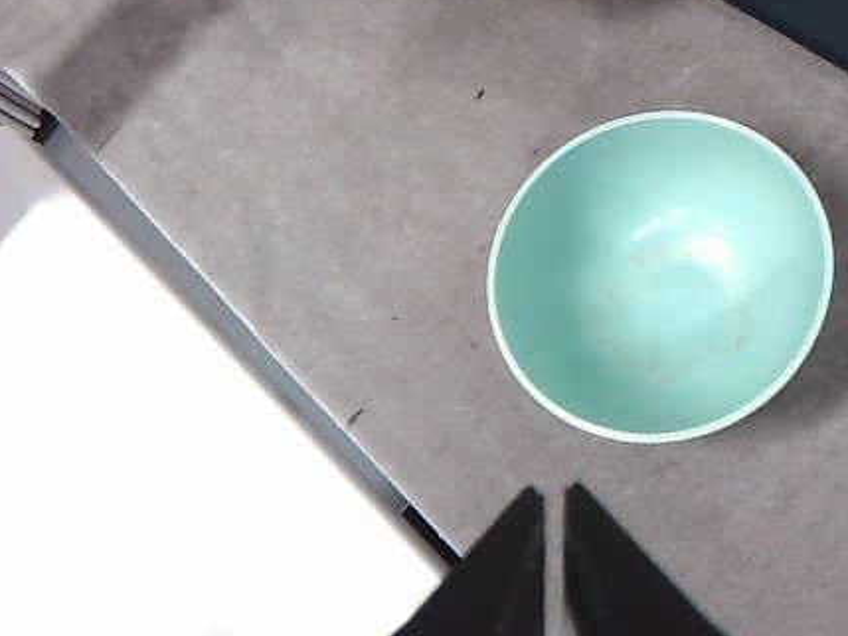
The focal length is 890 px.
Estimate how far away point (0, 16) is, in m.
0.54
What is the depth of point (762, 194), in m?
0.32
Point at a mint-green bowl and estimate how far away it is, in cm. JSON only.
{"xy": [659, 289], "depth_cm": 36.1}
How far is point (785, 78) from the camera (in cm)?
37.5
